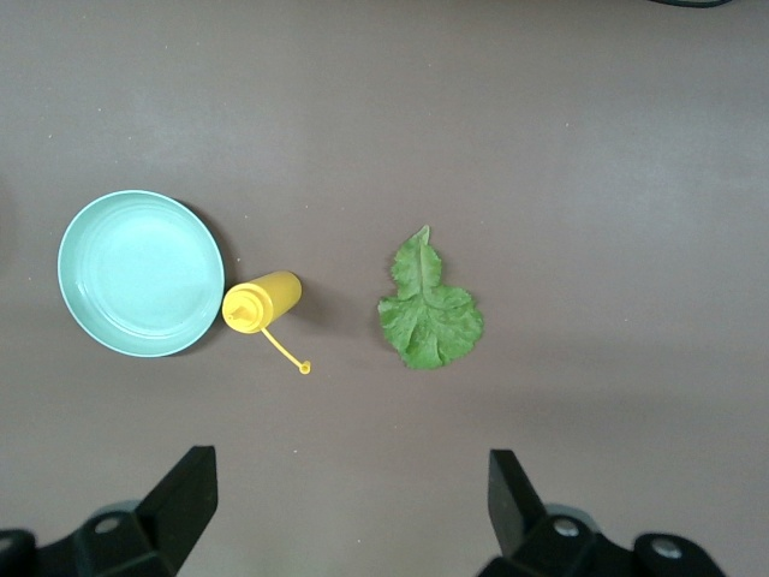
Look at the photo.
Q1. Relative to the yellow squeeze bottle @ [257, 301], is steering to the left a move toward or away from it?
a. away from b. toward
A1. b. toward

Q2. If the photo were mistakenly rotated 180 degrees and then flipped left-to-right, which side of centre would the yellow squeeze bottle @ [257, 301] be on, right or left?
a. right b. left
A2. b. left

